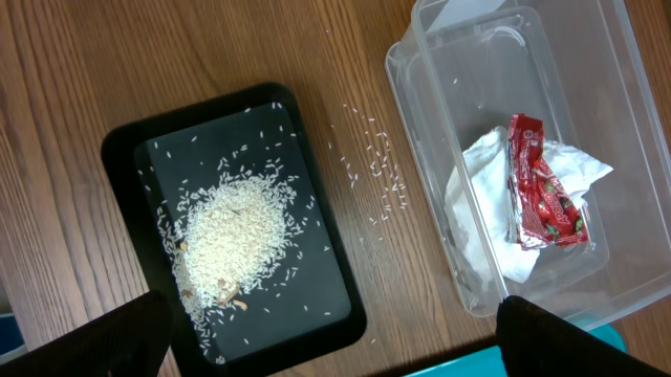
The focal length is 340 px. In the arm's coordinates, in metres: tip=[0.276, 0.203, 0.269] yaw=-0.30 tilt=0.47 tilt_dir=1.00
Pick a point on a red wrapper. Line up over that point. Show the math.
Red wrapper: at (546, 220)
Spot straight below the gripper: (301, 219)
Offset right in the image ≈ 0.237 m
Offset up in the image ≈ 0.005 m
Image right, in the arm's axes = (cos(yaw), sin(yaw)) = (cos(-0.30), sin(-0.30)) = (0.955, -0.296)
Image up, in the arm's axes = (-sin(yaw), cos(yaw)) = (0.296, 0.955)
Move = offset right × image right + offset up × image up = 0.237 × (0.955, -0.296) + 0.005 × (0.296, 0.955) = (0.228, -0.065) m
Goal = tip + move = (0.276, 0.203) + (0.228, -0.065) = (0.504, 0.138) m
Distance to move = √(0.228² + (-0.065)²) = 0.237 m
Already lined up (within 0.02 m)? 0.237 ≥ 0.02, so no
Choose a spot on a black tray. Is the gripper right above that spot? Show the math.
Black tray: at (271, 340)
Spot straight below the gripper: (301, 219)
Offset right in the image ≈ -0.031 m
Offset up in the image ≈ -0.132 m
Image right, in the arm's axes = (cos(yaw), sin(yaw)) = (cos(-0.30), sin(-0.30)) = (0.955, -0.296)
Image up, in the arm's axes = (-sin(yaw), cos(yaw)) = (0.296, 0.955)
Move = offset right × image right + offset up × image up = -0.031 × (0.955, -0.296) + (-0.132) × (0.296, 0.955) = (-0.069, -0.117) m
Goal = tip + move = (0.276, 0.203) + (-0.069, -0.117) = (0.207, 0.086) m
Distance to move = √((-0.069)² + (-0.117)²) = 0.136 m
Lined up (within 0.02 m)? 0.136 ≥ 0.02, so no
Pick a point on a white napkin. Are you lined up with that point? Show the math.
White napkin: at (577, 168)
Spot straight below the gripper: (301, 219)
Offset right in the image ≈ 0.276 m
Offset up in the image ≈ 0.058 m
Image right, in the arm's axes = (cos(yaw), sin(yaw)) = (cos(-0.30), sin(-0.30)) = (0.955, -0.296)
Image up, in the arm's axes = (-sin(yaw), cos(yaw)) = (0.296, 0.955)
Move = offset right × image right + offset up × image up = 0.276 × (0.955, -0.296) + 0.058 × (0.296, 0.955) = (0.281, -0.026) m
Goal = tip + move = (0.276, 0.203) + (0.281, -0.026) = (0.557, 0.177) m
Distance to move = √(0.281² + (-0.026)²) = 0.282 m
Lined up (within 0.02 m)? 0.282 ≥ 0.02, so no
